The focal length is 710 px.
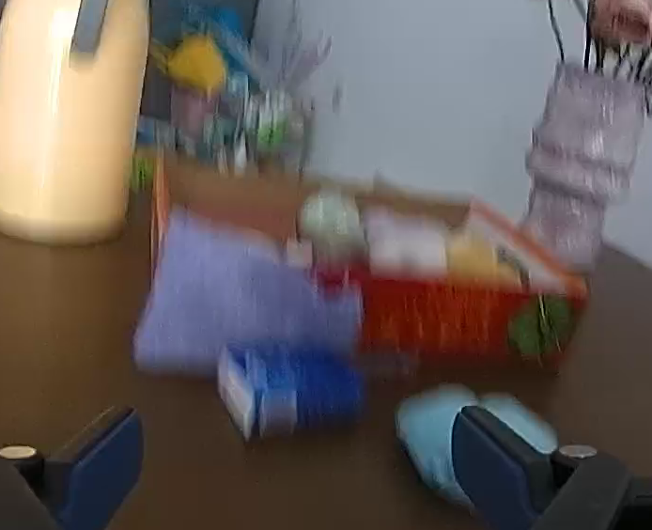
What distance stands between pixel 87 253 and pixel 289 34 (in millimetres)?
2272

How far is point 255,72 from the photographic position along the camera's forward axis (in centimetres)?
256.7

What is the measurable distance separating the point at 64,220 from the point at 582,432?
1.480ft

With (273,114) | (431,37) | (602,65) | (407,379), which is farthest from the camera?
(273,114)

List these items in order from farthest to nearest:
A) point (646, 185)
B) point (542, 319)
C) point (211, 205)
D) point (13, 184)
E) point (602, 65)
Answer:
point (646, 185), point (602, 65), point (211, 205), point (13, 184), point (542, 319)

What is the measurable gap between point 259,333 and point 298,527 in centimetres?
13.3

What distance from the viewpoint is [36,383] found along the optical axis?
0.380 meters

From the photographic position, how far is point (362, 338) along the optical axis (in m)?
0.492

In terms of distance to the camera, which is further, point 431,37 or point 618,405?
point 431,37

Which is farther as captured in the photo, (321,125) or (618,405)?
(321,125)

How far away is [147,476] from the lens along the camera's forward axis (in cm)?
33.0

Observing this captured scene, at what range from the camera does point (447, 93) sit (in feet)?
5.104

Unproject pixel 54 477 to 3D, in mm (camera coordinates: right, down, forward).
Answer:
(-42, 34, 101)

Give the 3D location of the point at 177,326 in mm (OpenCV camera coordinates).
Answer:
(-89, 37, 415)

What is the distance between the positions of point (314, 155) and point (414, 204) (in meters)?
1.633

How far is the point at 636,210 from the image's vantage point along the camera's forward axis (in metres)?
0.988

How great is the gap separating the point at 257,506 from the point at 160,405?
0.315ft

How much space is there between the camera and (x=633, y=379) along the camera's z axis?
0.562 metres

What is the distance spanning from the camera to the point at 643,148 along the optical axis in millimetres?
975

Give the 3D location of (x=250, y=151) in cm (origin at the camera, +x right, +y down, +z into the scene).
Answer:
(-24.7, -37.1, 227.9)

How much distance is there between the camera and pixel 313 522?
32.7cm

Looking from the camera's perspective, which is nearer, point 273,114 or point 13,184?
point 13,184

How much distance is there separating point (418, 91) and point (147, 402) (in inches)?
56.08
